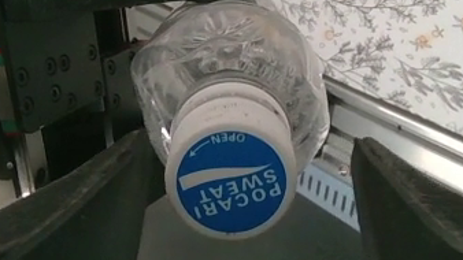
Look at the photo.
The picture puts the white bottle cap at column 230, row 167 at a depth of 12 centimeters.
